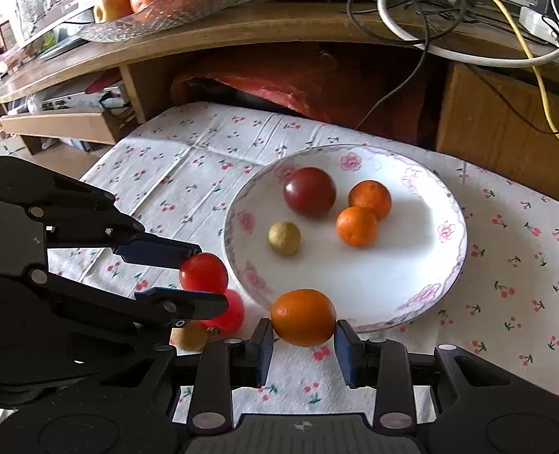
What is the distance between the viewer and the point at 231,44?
0.296 meters

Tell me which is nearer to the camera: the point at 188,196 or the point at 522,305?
the point at 522,305

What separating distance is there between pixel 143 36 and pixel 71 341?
0.368m

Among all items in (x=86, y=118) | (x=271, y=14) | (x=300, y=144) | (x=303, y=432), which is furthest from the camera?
(x=86, y=118)

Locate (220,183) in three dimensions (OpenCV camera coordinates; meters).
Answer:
(-0.061, -0.045, 0.321)

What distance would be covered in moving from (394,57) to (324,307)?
426 mm

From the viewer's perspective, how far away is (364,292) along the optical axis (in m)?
0.215

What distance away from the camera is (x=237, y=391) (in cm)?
18.8

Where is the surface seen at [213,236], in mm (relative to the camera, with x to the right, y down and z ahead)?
(-58, 8, 278)

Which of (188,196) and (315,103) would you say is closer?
(188,196)

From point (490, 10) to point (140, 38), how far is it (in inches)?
20.85

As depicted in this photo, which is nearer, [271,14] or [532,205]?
[532,205]

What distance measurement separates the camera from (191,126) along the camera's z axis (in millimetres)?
404

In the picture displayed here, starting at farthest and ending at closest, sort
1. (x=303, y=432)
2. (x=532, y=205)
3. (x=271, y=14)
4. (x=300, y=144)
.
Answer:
1. (x=300, y=144)
2. (x=271, y=14)
3. (x=532, y=205)
4. (x=303, y=432)

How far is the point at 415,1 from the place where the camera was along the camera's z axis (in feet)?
0.753

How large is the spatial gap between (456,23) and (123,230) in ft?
0.975

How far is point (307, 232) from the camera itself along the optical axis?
25.9 cm

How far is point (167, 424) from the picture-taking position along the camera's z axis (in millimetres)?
49

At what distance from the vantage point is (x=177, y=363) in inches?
3.49

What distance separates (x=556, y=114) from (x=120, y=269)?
16.49 inches

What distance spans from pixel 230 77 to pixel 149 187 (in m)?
0.185

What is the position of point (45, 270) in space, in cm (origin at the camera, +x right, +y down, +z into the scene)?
(-9.1, 1.5, 9.8)

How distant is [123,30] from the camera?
280 millimetres
